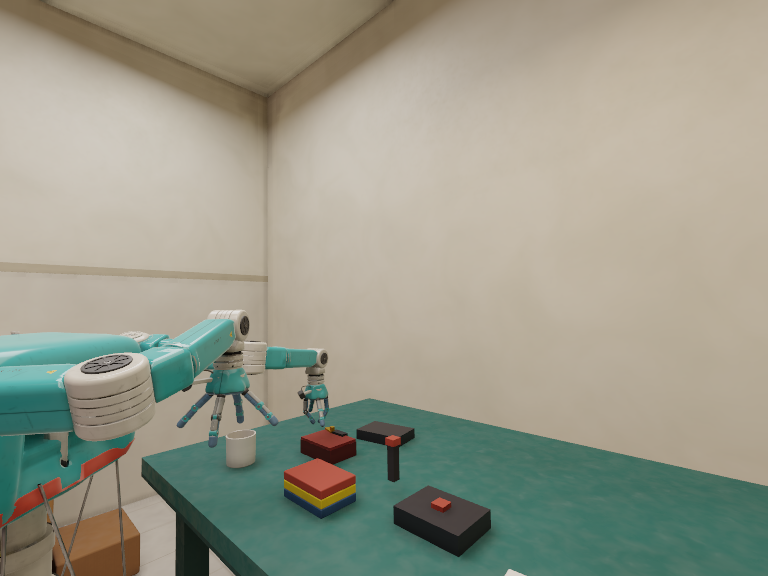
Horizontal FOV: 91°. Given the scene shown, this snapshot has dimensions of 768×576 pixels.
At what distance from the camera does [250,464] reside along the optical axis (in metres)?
1.18

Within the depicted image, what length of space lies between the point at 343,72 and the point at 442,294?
168.3 cm

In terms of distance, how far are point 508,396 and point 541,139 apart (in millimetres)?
1116

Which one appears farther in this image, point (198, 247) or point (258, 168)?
point (258, 168)

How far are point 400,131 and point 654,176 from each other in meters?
1.29

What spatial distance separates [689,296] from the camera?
1245 millimetres

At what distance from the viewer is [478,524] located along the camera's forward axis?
0.79m

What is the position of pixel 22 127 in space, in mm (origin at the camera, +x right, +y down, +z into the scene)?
(-2004, -890, 2090)

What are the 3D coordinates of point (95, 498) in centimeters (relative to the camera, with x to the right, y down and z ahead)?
(-171.8, 125.4, 224.5)

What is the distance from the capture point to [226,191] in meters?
2.91

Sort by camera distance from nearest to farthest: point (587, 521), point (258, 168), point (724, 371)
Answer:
point (587, 521), point (724, 371), point (258, 168)

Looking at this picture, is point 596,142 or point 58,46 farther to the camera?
point 58,46

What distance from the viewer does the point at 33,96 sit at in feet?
6.99

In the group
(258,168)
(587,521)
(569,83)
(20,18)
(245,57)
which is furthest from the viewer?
(258,168)

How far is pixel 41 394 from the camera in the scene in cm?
46.9

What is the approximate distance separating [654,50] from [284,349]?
1627 millimetres

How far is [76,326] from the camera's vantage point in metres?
2.22

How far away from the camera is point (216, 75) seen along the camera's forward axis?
288.8 cm

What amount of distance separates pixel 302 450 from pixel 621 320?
1223 millimetres

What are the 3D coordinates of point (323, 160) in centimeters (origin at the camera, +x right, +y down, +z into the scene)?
(-42.4, -89.3, 264.0)

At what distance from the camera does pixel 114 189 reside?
2.39 metres

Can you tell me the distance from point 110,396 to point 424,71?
211.3cm
